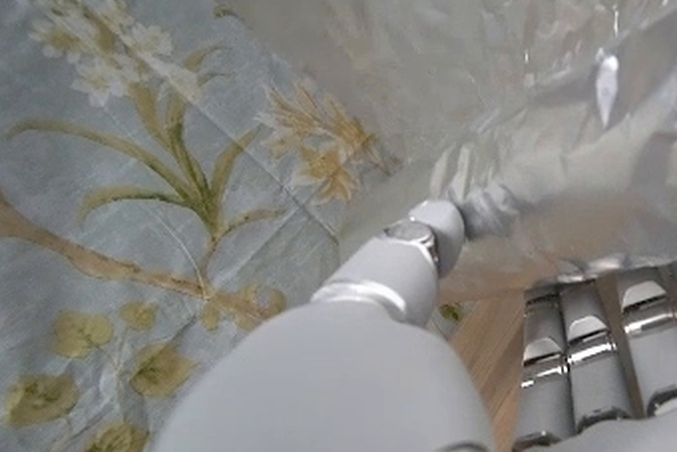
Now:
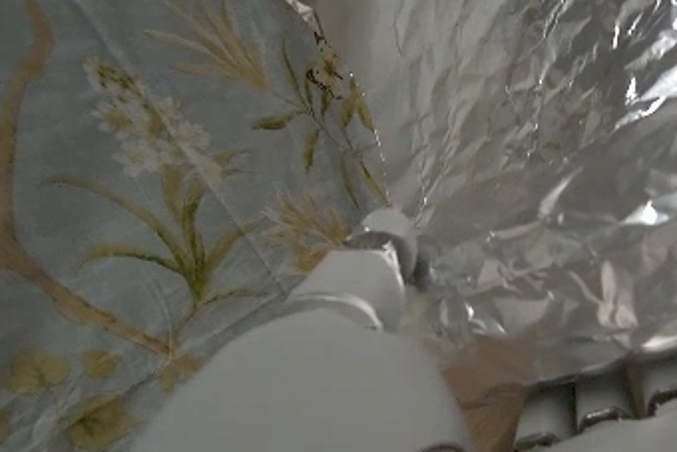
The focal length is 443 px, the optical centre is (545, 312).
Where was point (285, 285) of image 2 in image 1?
[302, 199]
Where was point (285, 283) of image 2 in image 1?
[302, 196]
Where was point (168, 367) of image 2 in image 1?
[206, 306]
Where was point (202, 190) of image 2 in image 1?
[182, 106]
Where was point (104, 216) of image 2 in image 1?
[88, 158]
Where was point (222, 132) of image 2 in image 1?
[182, 29]
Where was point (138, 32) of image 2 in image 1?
out of view
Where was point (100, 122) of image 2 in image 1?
[44, 46]
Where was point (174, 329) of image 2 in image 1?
[200, 266]
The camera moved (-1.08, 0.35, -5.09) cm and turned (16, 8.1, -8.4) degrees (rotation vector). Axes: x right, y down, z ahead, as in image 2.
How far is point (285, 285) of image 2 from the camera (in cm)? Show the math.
Same point in image 1: (302, 199)
Lens distortion: small, but non-square pixels can throw off triangulation
Depth ≈ 40.9 cm
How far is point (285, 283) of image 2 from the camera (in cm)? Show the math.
Same point in image 1: (302, 196)
Lens distortion: small, but non-square pixels can throw off triangulation
Depth ≈ 41.0 cm
